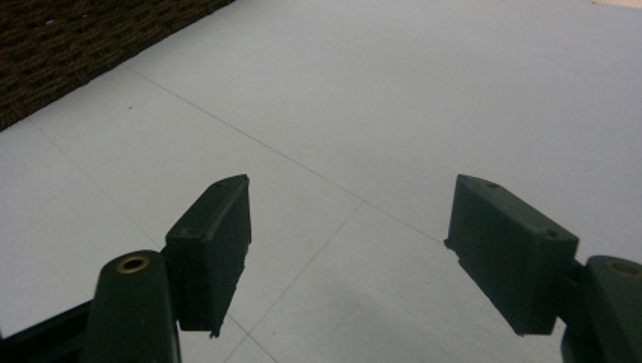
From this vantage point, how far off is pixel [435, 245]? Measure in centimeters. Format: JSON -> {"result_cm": 16.8}
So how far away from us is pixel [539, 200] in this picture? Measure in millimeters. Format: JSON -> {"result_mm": 178}
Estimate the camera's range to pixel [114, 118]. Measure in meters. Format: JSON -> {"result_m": 0.266}
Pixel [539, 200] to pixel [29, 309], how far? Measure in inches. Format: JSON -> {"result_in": 10.9}
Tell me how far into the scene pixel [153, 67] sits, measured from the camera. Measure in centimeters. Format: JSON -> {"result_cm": 30.9}
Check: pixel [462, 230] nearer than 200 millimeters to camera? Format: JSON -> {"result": true}
